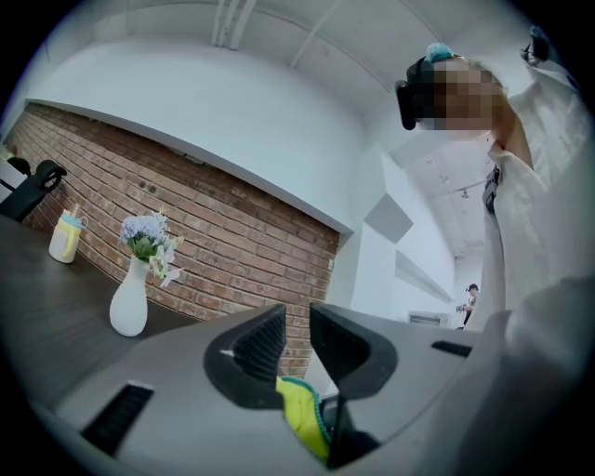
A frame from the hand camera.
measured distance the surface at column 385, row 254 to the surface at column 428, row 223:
64 inches.
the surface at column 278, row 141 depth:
27 inches.
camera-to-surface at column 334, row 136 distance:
37 inches.
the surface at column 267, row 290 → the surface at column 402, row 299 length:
57 inches.
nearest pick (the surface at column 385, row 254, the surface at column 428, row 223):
The surface at column 385, row 254.
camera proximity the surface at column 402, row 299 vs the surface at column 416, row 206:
The surface at column 402, row 299.
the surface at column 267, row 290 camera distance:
26 inches.
